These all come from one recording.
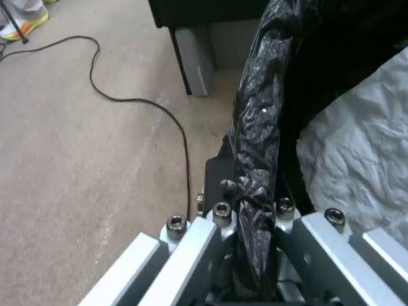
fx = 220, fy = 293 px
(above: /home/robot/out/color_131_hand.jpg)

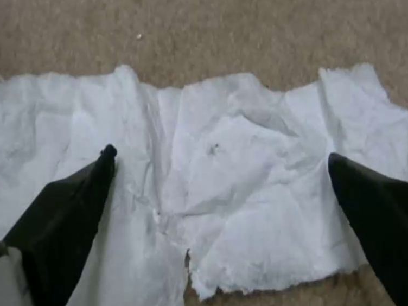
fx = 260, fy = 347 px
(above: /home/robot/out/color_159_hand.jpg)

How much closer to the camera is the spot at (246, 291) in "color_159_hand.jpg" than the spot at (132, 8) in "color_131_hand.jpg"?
1.038 m
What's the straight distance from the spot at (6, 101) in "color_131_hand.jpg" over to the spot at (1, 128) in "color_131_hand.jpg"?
0.149 m
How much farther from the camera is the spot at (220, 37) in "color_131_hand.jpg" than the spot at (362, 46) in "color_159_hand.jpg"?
0.503 m
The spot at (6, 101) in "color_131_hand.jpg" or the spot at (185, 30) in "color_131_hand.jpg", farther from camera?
the spot at (6, 101) in "color_131_hand.jpg"
